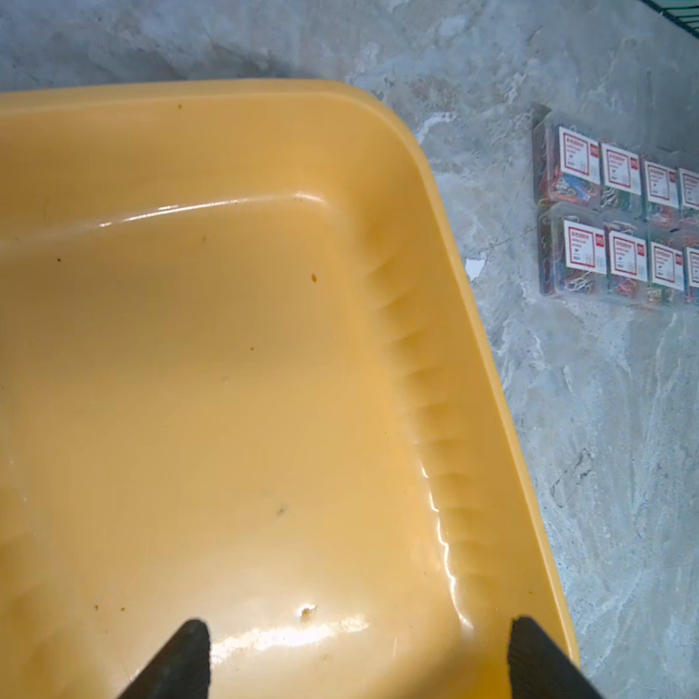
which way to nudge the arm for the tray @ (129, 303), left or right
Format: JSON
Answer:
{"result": "left"}
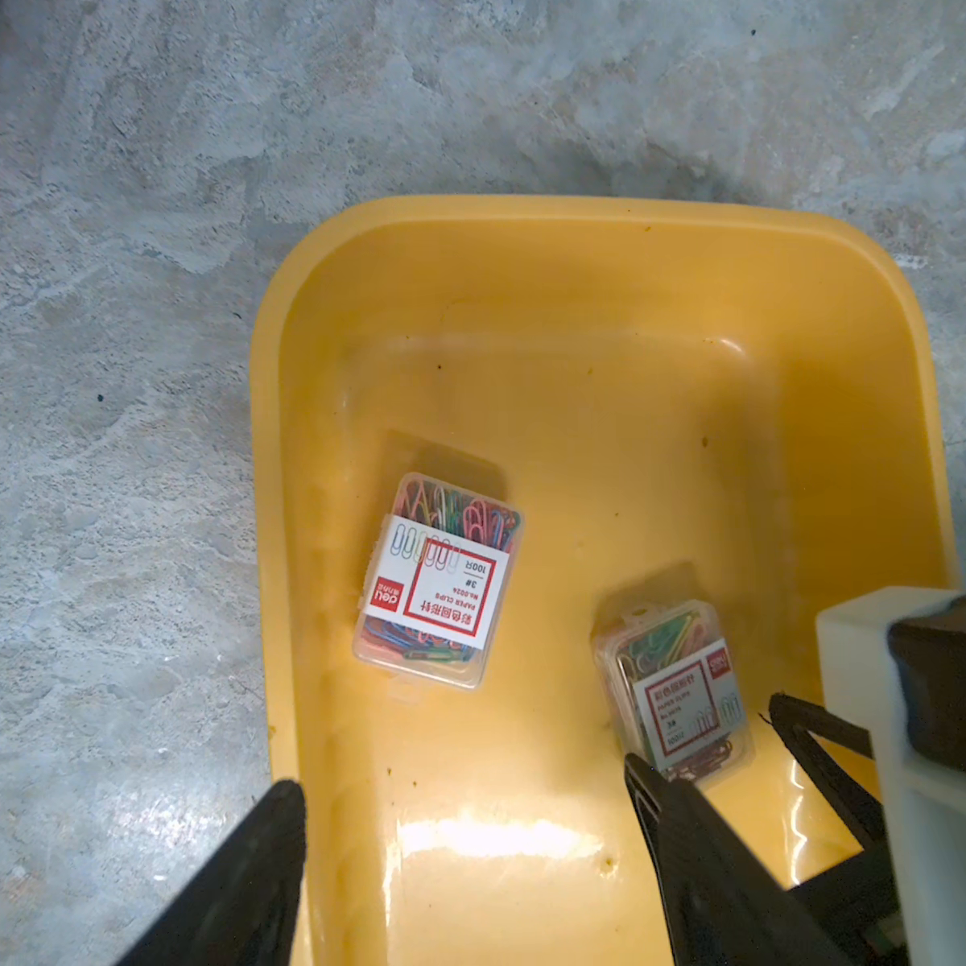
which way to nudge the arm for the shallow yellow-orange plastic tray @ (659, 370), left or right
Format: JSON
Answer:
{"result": "right"}
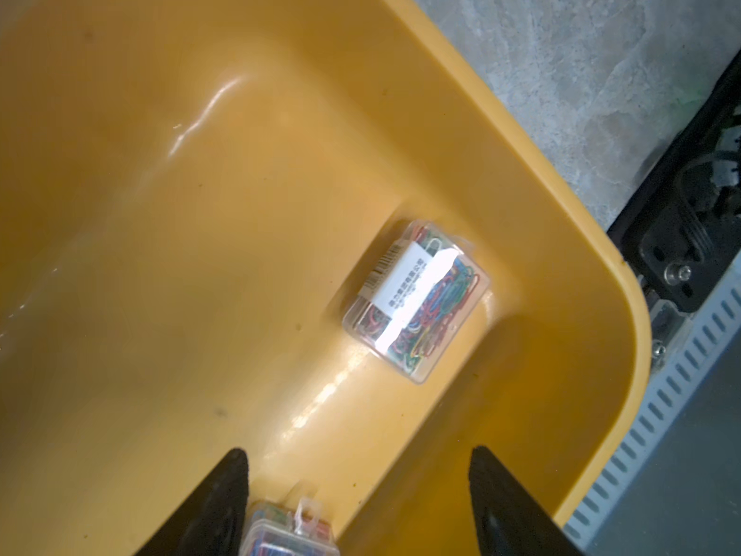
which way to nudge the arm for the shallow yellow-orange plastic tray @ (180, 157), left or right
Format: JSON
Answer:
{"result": "left"}
